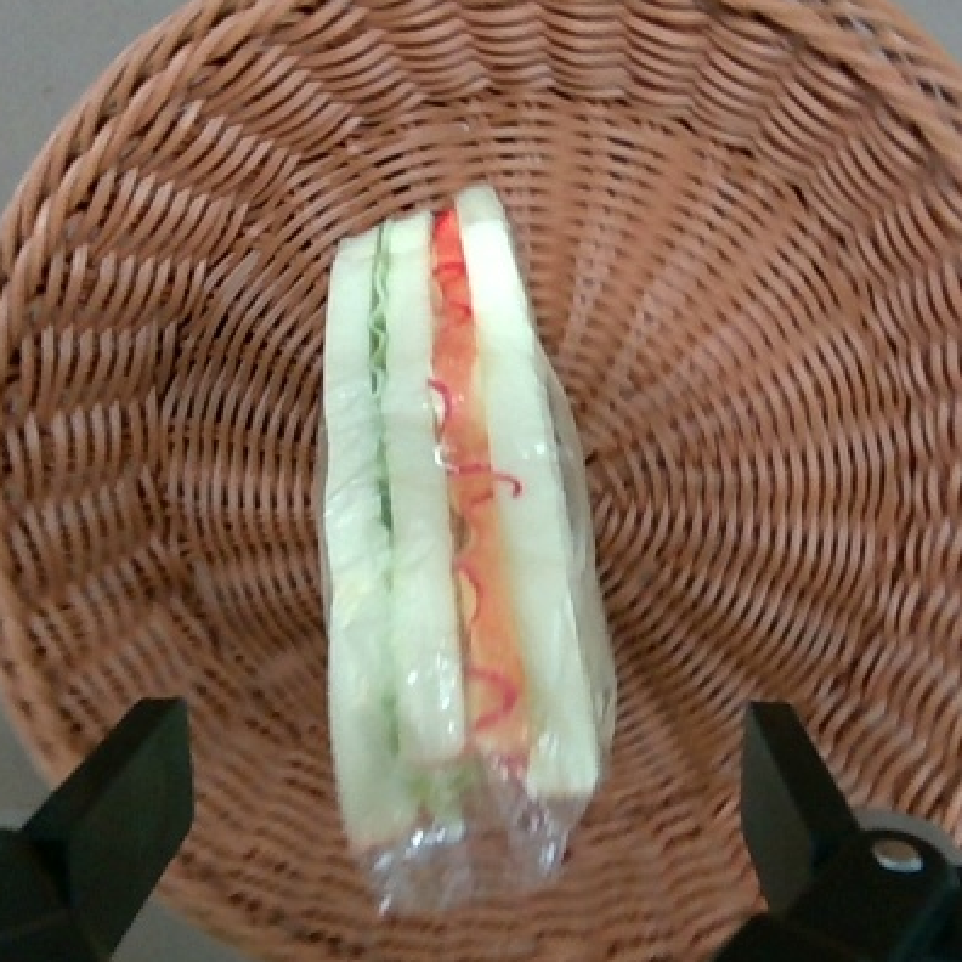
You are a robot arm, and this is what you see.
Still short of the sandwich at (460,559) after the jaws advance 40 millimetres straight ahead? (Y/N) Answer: N
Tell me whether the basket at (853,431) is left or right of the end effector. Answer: right
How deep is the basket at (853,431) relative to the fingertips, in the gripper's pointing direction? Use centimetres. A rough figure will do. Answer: 11
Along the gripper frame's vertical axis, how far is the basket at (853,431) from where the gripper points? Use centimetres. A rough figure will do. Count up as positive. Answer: 3
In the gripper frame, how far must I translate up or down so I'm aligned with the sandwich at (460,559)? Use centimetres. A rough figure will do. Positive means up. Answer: 2
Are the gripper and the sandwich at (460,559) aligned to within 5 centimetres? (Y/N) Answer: Y
